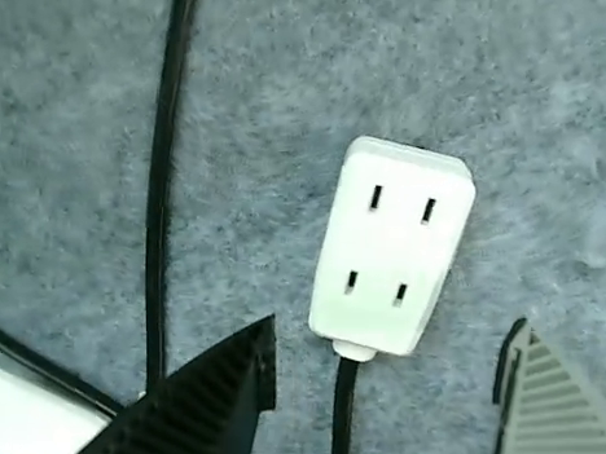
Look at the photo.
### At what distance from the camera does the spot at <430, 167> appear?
roughly 12.7 cm

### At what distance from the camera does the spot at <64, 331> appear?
roughly 16.8 cm

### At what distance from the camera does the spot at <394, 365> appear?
roughly 15.7 cm

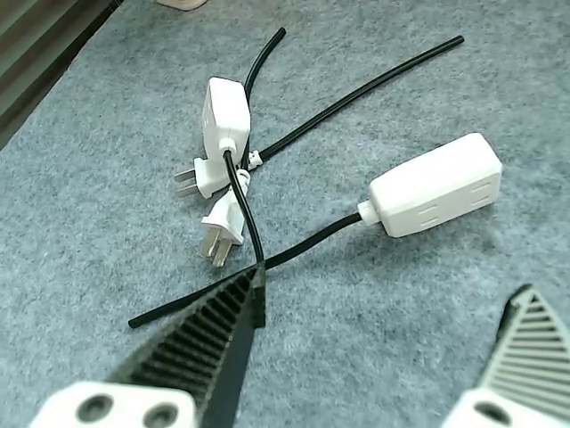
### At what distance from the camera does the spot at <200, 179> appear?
roughly 21.4 cm

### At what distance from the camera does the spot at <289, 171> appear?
roughly 21.3 cm

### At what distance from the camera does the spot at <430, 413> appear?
roughly 14.4 cm

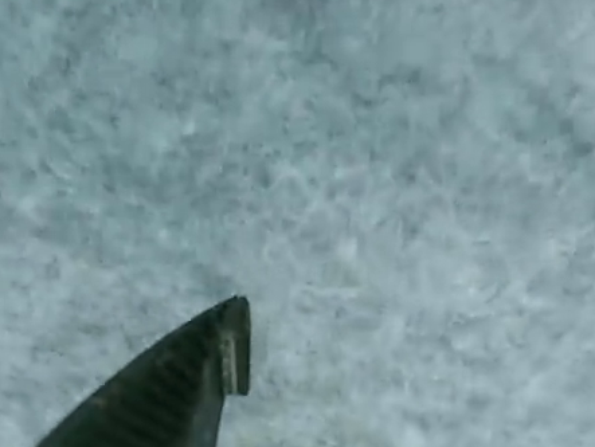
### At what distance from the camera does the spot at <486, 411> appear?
roughly 14.8 cm

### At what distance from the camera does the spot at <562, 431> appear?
roughly 14.9 cm

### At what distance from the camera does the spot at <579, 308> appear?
roughly 13.8 cm

